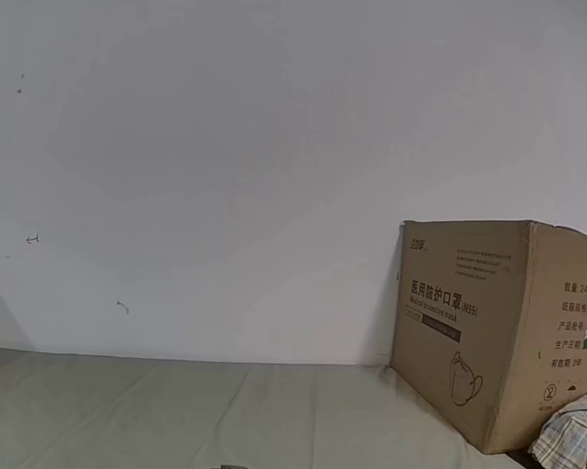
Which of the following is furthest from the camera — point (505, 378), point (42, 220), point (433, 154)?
point (433, 154)

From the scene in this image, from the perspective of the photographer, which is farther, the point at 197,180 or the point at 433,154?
the point at 433,154

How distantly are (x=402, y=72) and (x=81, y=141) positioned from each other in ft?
3.614

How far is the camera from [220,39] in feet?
3.826

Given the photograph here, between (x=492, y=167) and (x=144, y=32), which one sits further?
(x=492, y=167)

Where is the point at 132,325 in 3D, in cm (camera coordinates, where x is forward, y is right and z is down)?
(113.0, -52.3, 28.8)

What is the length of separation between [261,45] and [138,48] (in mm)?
407

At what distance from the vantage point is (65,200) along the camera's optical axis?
1.097 meters

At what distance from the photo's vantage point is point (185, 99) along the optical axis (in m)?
1.154

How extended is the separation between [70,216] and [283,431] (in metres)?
0.939

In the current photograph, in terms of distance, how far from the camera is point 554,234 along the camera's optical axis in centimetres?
68.1

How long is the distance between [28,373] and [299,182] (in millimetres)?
1015

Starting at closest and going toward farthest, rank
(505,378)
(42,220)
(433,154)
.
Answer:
(505,378), (42,220), (433,154)

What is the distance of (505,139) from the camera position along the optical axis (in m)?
1.293

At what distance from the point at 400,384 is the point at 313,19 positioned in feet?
4.002

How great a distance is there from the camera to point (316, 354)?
1.227m

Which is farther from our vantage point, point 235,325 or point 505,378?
point 235,325

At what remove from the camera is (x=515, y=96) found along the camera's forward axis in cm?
129.6

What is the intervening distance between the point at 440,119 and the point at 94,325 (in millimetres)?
1377

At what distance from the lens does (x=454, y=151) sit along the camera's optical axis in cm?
127.4

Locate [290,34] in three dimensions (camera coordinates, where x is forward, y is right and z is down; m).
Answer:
(1.197, 0.012, -0.680)

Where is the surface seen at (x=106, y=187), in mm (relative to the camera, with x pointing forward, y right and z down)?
(1119, -587, -170)

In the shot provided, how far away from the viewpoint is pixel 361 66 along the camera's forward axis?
123.0 cm
